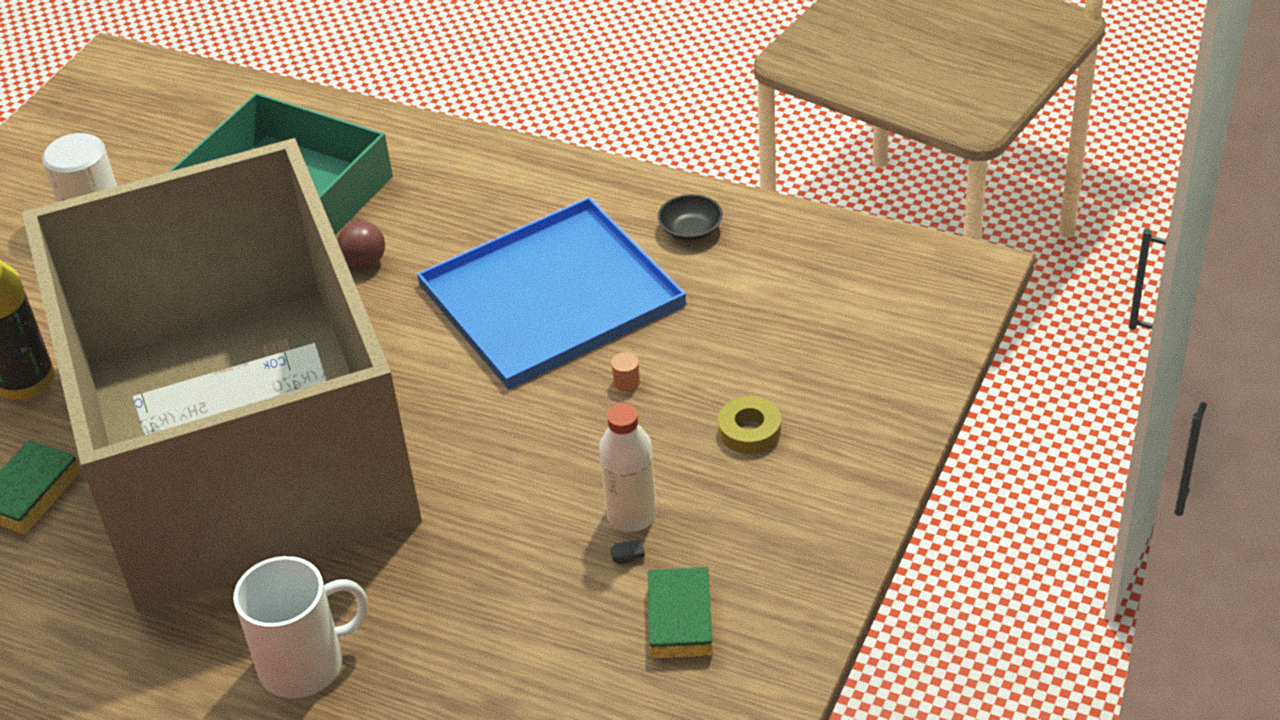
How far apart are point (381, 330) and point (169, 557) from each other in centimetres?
42.2

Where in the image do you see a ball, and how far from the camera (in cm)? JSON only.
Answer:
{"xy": [361, 244], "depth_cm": 230.6}

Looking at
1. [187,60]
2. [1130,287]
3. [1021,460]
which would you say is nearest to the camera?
[187,60]

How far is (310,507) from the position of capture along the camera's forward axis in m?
1.981

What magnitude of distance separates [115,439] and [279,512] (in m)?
0.296

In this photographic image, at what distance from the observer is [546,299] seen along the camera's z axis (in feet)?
7.491

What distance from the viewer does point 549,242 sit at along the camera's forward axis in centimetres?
235.5

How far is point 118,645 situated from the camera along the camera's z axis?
1961 mm

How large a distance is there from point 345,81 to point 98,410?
1.905m

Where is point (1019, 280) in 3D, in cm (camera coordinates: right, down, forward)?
(43.5, -9.1, 226.3)

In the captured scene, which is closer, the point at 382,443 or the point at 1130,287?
the point at 382,443

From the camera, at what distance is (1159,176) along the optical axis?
11.782 feet

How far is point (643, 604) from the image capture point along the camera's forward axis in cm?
195.8

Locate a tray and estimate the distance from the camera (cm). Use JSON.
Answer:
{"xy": [550, 291], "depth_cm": 229.3}

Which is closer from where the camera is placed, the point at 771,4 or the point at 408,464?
the point at 408,464

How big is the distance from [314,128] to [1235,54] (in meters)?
1.128

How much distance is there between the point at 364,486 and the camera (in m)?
1.989

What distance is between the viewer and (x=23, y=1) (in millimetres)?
4230

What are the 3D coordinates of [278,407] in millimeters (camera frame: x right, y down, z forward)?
(-344, 45, 1878)
